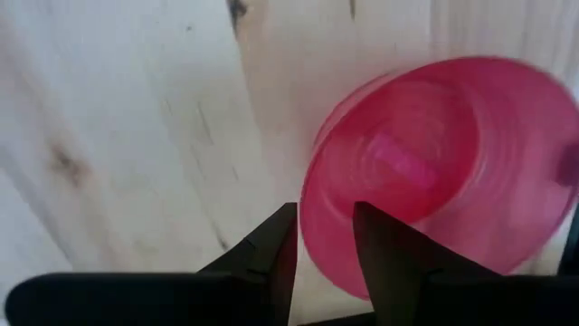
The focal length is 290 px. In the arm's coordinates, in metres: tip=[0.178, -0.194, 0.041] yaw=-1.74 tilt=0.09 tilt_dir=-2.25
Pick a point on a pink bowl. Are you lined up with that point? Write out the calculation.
Pink bowl: pixel (447, 146)
Spot straight below the gripper: (303, 162)
Gap right in the image ≈ 0.078 m
Gap up in the image ≈ 0.009 m
Image right, in the arm's axes = (cos(yaw), sin(yaw)) = (cos(-1.74), sin(-1.74)) = (-0.168, -0.986)
Image up, in the arm's axes = (-sin(yaw), cos(yaw)) = (0.986, -0.168)
Move = gap right × image right + gap up × image up = 0.078 × (-0.168, -0.986) + 0.009 × (0.986, -0.168) = (-0.004, -0.078) m
Goal = tip + move = (0.178, -0.194) + (-0.004, -0.078) = (0.174, -0.272) m
Distance to move = √((-0.004)² + (-0.078)²) = 0.078 m
Lined up (within 0.02 m)? 0.078 ≥ 0.02, so no
